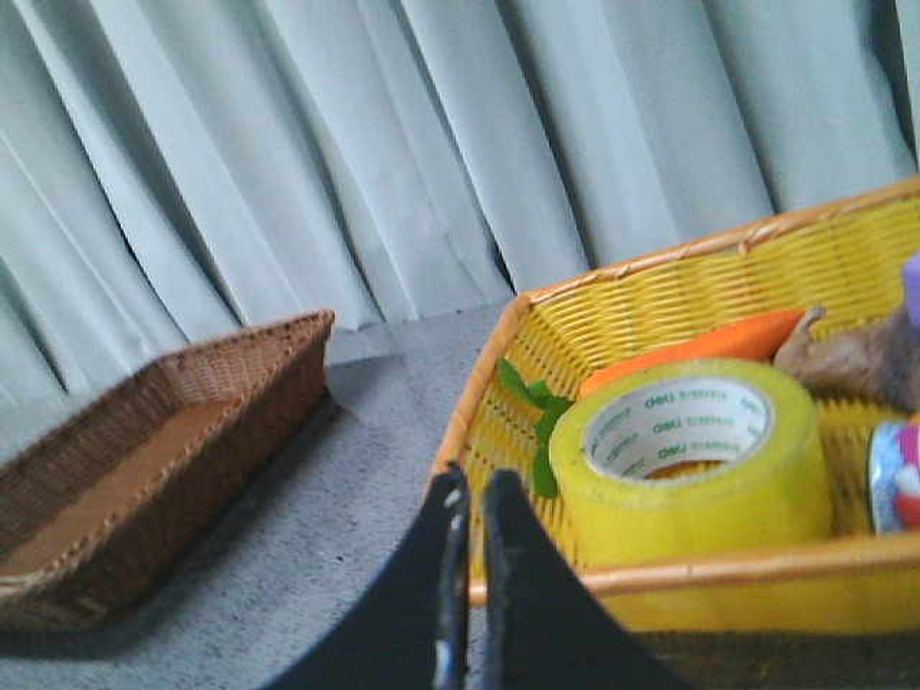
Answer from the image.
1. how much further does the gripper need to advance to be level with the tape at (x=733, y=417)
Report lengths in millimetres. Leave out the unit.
195
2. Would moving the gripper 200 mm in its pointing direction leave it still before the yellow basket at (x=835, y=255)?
Yes
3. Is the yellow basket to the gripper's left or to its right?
right
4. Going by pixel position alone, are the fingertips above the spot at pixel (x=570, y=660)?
Yes
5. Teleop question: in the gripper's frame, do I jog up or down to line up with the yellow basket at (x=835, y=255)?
down
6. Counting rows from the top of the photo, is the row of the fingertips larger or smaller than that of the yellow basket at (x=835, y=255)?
Larger
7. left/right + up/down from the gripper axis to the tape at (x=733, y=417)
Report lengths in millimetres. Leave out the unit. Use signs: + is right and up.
[+128, -84]
